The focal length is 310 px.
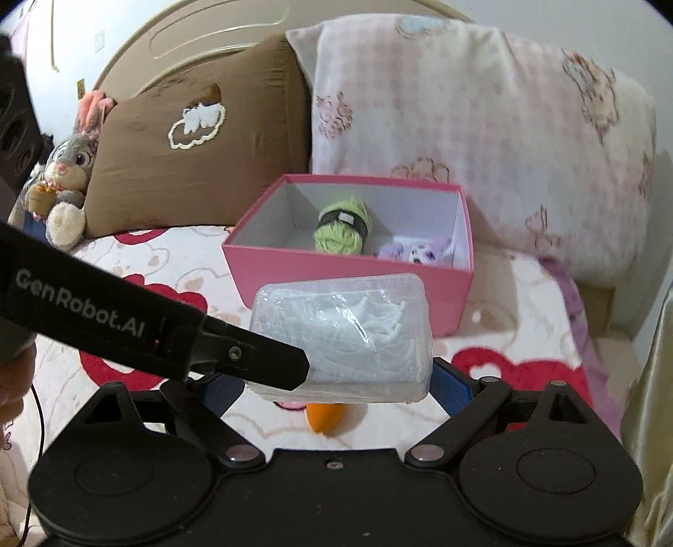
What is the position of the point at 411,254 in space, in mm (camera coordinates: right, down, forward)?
(93, -44, 374)

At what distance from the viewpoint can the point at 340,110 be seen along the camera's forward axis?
1.245 feet

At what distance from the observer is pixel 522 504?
3.8 cm

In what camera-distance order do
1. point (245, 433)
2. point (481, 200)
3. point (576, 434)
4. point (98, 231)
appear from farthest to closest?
point (98, 231)
point (481, 200)
point (245, 433)
point (576, 434)

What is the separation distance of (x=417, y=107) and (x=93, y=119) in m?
0.81

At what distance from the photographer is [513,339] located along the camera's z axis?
0.30 meters

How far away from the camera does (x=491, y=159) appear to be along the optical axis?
350 millimetres

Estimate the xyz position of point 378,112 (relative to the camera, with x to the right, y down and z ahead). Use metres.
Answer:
(0.058, -0.236, 0.366)

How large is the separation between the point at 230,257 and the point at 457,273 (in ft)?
0.73

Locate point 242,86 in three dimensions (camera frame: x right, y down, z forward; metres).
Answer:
(-0.143, -0.315, 0.394)

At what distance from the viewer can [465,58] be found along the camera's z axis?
28.9 cm

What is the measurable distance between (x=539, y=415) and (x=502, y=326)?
0.28 m

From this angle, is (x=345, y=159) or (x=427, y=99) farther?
(x=345, y=159)

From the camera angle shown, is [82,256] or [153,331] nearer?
[153,331]

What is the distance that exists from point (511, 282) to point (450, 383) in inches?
12.84

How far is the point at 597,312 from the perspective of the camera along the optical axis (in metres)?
0.49

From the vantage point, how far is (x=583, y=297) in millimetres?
480

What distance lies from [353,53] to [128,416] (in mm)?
445

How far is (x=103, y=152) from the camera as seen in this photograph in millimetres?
517

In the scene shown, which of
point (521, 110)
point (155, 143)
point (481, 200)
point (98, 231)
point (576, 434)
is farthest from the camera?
point (98, 231)

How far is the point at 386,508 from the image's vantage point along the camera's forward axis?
1.69 inches

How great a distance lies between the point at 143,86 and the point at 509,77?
74.5cm
